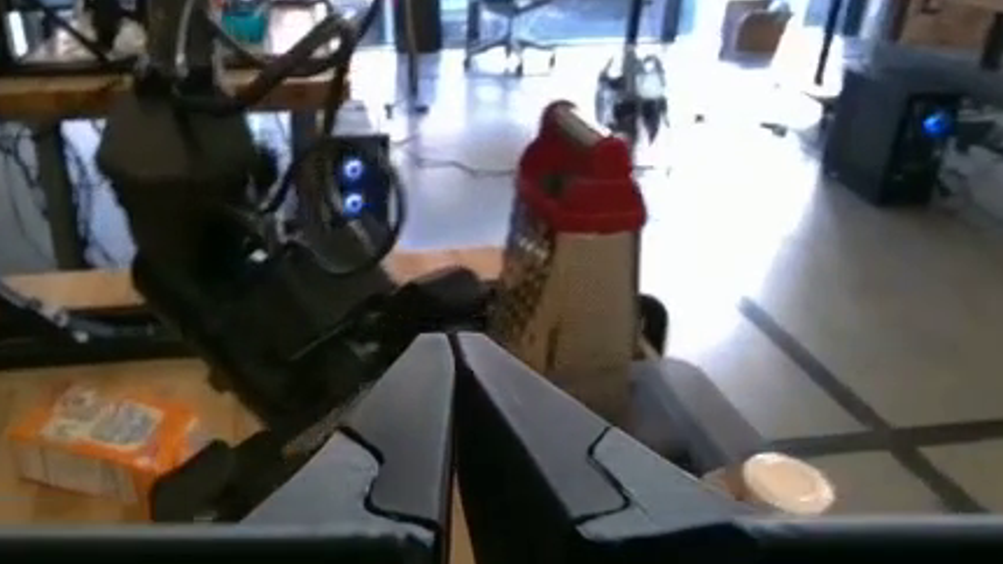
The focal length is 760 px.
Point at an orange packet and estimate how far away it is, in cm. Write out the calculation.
Pixel: (101, 439)
Endpoints: (92, 494), (119, 393)
Size in the image = √((119 − 92)² + (494 − 393)²) = 105 px
True size ≈ 7.6 cm
Distance = focal length × true size / size in the image = 760 × 7.6 / 105 = 55.0 cm
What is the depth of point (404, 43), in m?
4.522
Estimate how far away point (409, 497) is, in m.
0.062
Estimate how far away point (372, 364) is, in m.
0.342
